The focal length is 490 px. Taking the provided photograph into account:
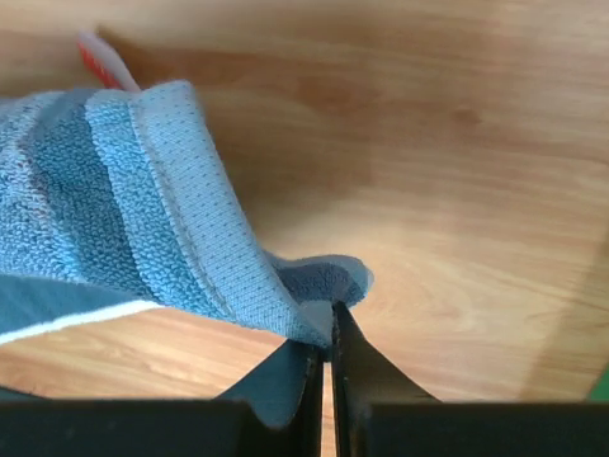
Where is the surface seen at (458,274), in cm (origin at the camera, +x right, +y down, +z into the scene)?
(6.4, 1.9, 20.0)

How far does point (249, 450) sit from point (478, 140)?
152 millimetres

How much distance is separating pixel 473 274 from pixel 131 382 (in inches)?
9.43

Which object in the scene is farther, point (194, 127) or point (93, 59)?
point (93, 59)

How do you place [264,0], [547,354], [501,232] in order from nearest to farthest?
[264,0]
[501,232]
[547,354]

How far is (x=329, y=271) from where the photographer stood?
0.486ft

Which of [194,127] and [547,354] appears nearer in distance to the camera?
[194,127]

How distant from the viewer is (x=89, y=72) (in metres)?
0.20

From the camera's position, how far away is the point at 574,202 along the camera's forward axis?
0.551ft

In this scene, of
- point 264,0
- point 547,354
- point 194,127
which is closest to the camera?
point 194,127

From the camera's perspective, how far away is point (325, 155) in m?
0.19

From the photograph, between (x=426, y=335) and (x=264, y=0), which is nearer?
(x=264, y=0)

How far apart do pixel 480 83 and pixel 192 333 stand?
19.9 cm

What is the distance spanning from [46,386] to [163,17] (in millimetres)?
302

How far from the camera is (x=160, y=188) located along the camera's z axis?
0.12 meters

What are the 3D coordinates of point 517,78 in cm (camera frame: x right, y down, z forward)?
(6.7, -4.7, 15.2)

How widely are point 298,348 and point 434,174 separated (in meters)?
0.10

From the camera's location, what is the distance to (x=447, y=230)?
0.19m

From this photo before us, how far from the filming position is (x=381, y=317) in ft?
0.74

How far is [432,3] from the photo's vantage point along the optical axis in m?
0.15

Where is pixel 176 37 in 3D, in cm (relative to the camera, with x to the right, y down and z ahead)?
(-4.5, -6.7, 17.9)

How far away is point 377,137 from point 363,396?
117 mm

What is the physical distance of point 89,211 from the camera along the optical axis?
0.12 meters
